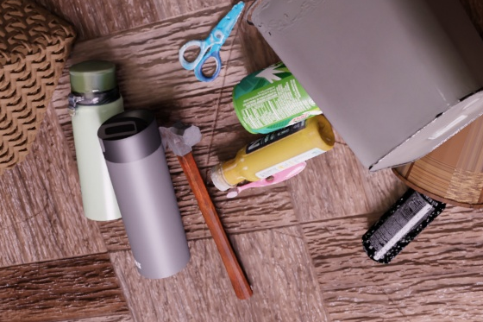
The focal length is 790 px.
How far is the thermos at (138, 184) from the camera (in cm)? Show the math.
Edges: (122, 113), (169, 276)
Real span parallel to the image plane ~ 24.4 cm
Span in pixels = sqrt((169 - 122)**2 + (276 - 113)**2) = 170 px
Distance = focal length * real span / span in pixels = 790 * 24.4 / 170 = 113.4 cm
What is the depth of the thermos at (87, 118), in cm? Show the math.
Edges: (90, 60), (110, 220)
Real span parallel to the image plane ~ 23.6 cm
Span in pixels = sqrt((110 - 90)**2 + (220 - 60)**2) = 161 px
Distance = focal length * real span / span in pixels = 790 * 23.6 / 161 = 115.8 cm
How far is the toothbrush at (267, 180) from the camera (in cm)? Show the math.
Edges: (226, 196), (305, 167)
Real span parallel to the image plane ~ 12.1 cm
Span in pixels = sqrt((305 - 226)**2 + (196 - 167)**2) = 84 px
Distance = focal length * real span / span in pixels = 790 * 12.1 / 84 = 113.8 cm
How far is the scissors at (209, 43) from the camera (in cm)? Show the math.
Edges: (178, 58), (244, 6)
Real span parallel to the image plane ~ 11.6 cm
Span in pixels = sqrt((244 - 178)**2 + (58 - 6)**2) = 84 px
Distance = focal length * real span / span in pixels = 790 * 11.6 / 84 = 109.1 cm
